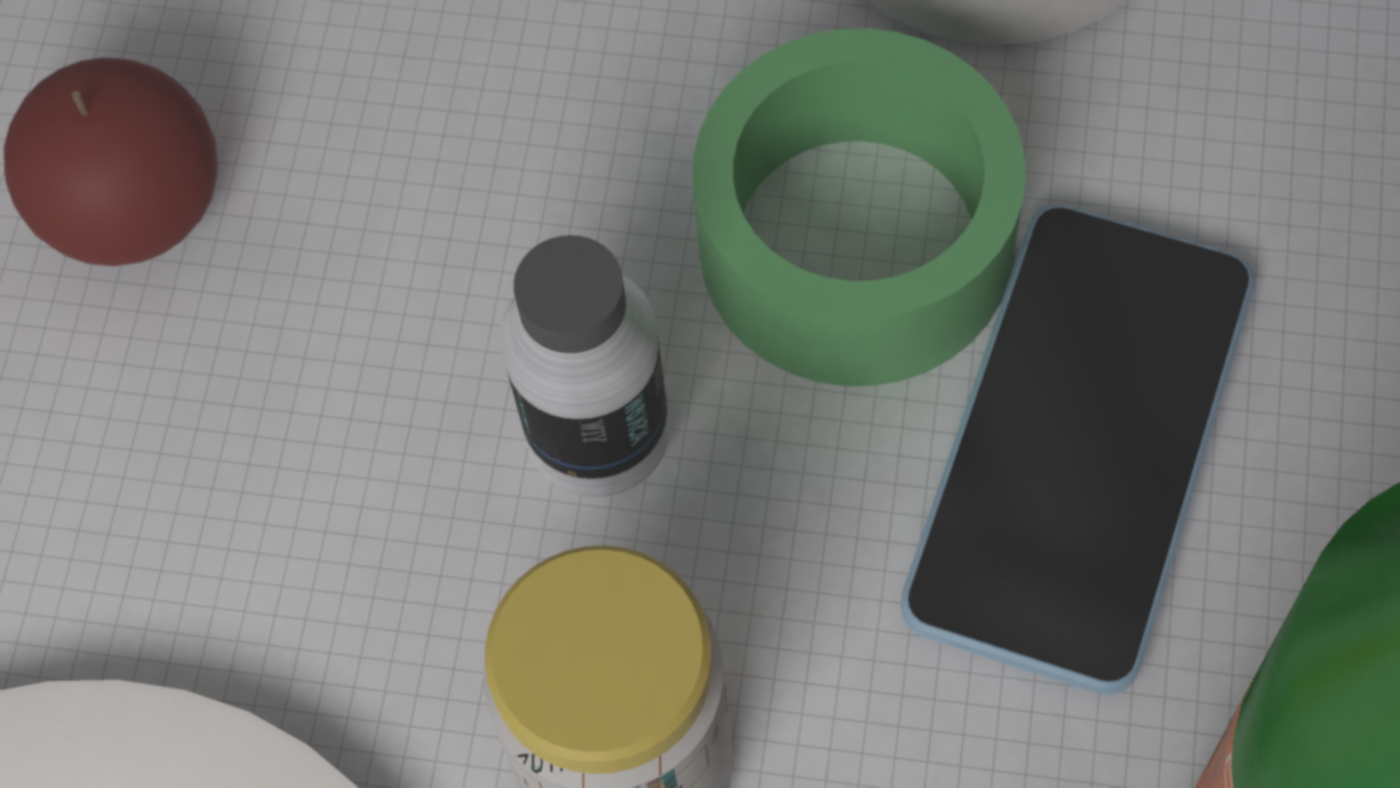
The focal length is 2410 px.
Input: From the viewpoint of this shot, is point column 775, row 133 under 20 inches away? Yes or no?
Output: No
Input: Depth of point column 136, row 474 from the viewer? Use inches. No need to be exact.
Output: 29 inches
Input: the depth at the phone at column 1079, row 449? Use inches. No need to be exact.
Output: 29 inches
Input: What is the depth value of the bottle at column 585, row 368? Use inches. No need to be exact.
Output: 26 inches
